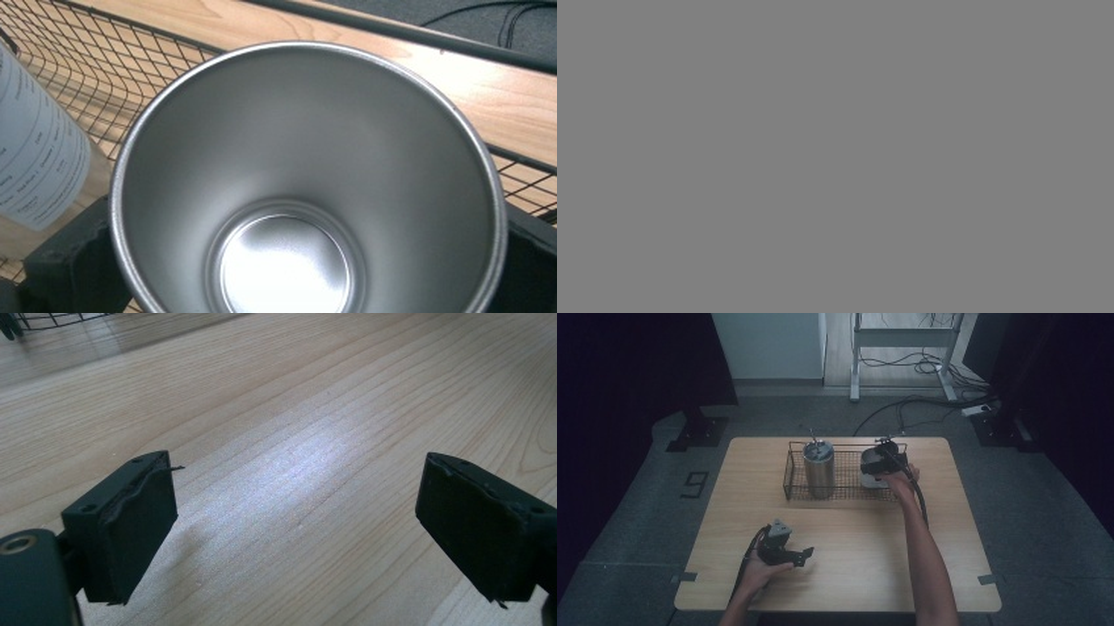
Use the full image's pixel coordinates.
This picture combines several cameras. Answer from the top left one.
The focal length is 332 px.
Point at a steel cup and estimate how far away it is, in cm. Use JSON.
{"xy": [302, 152], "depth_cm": 10.1}
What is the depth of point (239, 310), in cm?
10.4
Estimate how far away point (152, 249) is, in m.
0.077
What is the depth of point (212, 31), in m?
0.266
